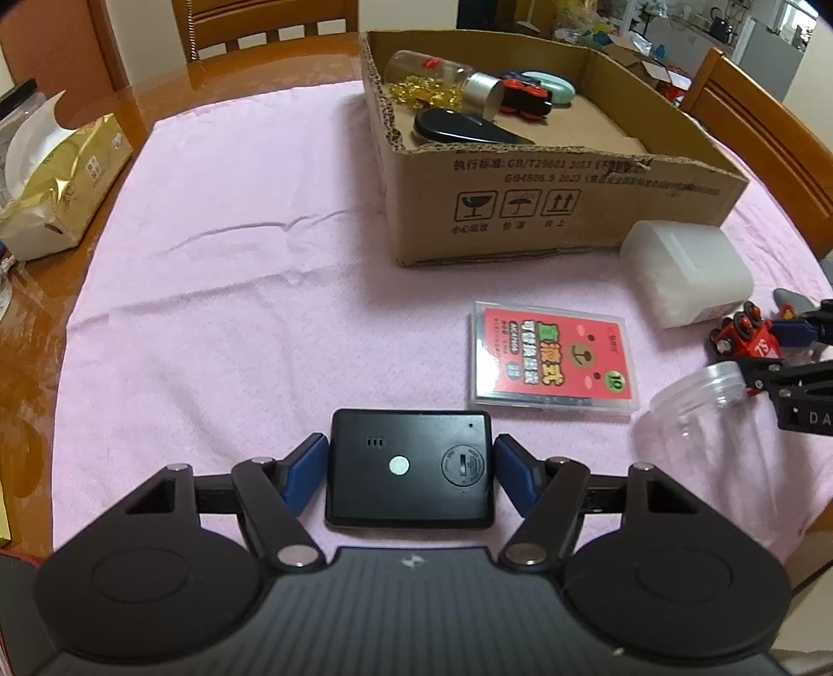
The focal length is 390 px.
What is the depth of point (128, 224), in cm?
22.7
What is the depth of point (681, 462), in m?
0.162
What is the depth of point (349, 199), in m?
0.236
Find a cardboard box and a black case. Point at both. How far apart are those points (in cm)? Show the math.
Cardboard box: pixel (620, 158), depth ≈ 15.7 cm
Black case: pixel (443, 489), depth ≈ 13.8 cm
Difference across the image ≈ 17.5 cm
Depth difference = 15.7 - 13.8 = 1.9 cm
Total distance = √(difference across the image² + depth difference²) = √(17.5² + 1.9²) = 17.6 cm
